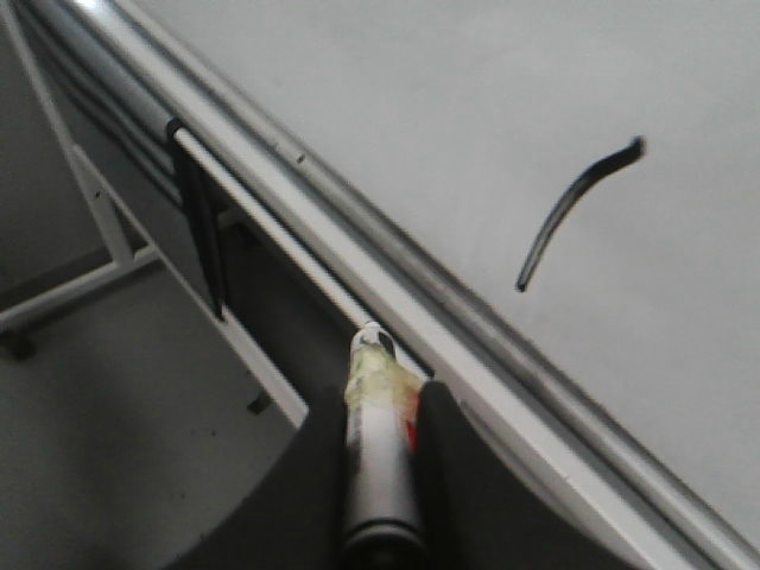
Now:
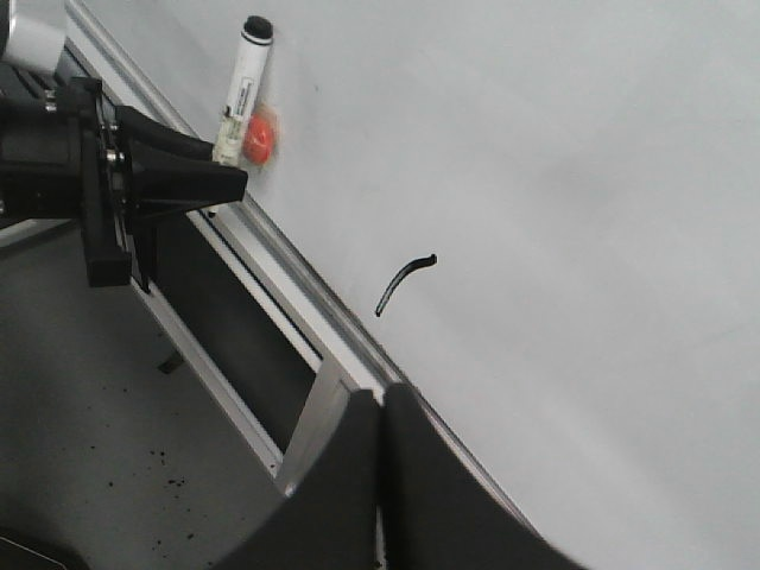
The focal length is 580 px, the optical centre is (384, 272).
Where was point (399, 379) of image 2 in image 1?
[566, 391]
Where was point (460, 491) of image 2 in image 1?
on the gripper
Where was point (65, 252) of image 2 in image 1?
[150, 292]
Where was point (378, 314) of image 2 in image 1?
[522, 287]
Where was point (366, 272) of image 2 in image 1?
[498, 218]
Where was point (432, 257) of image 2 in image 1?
[636, 144]
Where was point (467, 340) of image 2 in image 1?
[720, 303]
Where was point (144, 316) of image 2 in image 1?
[230, 353]
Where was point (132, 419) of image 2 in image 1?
[222, 466]
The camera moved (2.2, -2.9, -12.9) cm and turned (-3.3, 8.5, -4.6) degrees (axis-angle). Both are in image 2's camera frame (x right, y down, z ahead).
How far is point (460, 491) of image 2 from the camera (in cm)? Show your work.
Same point in image 1: it moves with the camera, so can't triangulate
Depth ~ 7.6 cm
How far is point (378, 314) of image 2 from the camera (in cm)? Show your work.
Same point in image 1: (522, 287)
Lens distortion: small
Corrected for the turn = (522, 287) rotated by (3.3, -8.5, 4.6) degrees = (433, 261)
Parallax in x = 433 - 378 = 55 px
Pixels from centre = 433 - 384 = 49 px
Depth = (focal length * move right - pixels from centre * move ahead) / parallax = (580 * 2.2 - 49 * (-12.9)) / 55 = (1276 - (-632.1)) / 55 = 1908.1 / 55 = 34.7 cm
